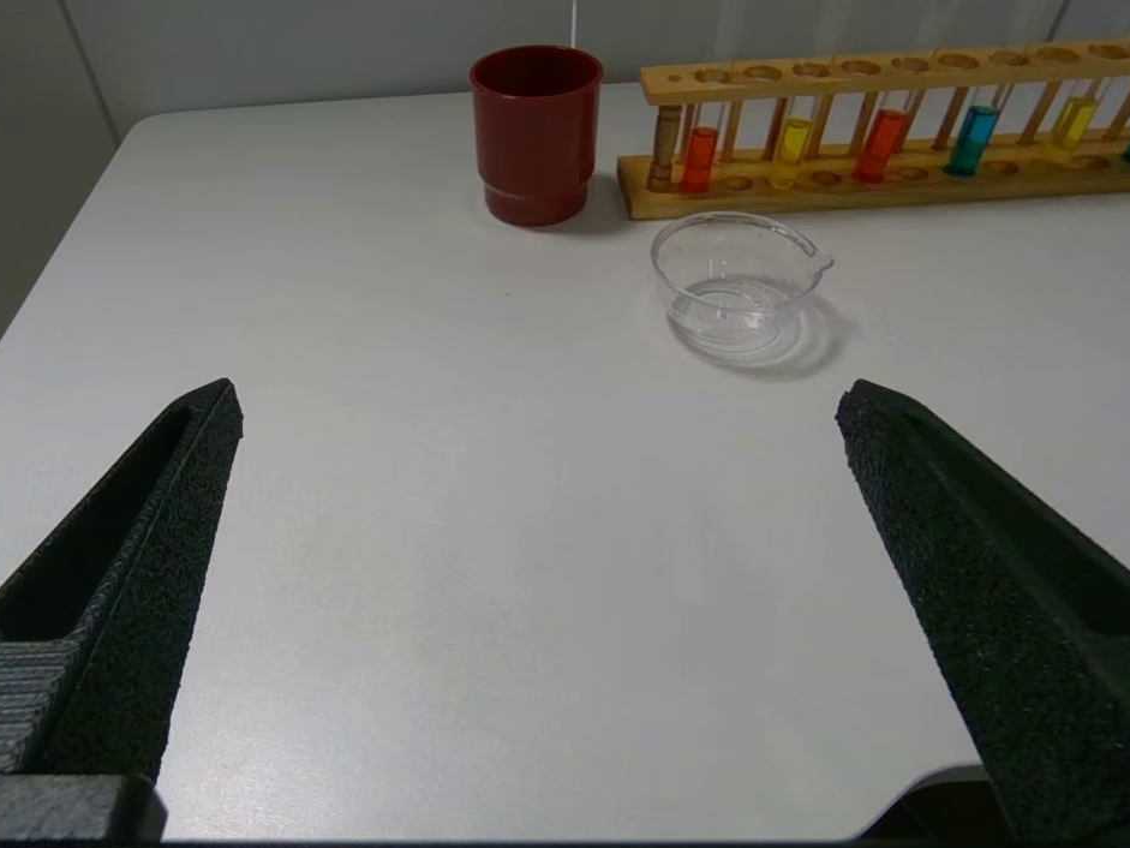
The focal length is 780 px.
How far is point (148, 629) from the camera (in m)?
0.088
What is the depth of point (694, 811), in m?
0.259
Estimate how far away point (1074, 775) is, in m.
0.073
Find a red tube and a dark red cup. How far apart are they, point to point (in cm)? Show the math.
Red tube: at (703, 139), depth ≈ 48.8 cm
Dark red cup: at (537, 172), depth ≈ 47.8 cm
Difference in the image plane ≈ 10.8 cm
Depth difference = 48.8 - 47.8 = 1.0 cm
Total distance = sqrt(difference in the image plane^2 + depth difference^2) = sqrt(10.8^2 + 1.0^2) = 10.8 cm
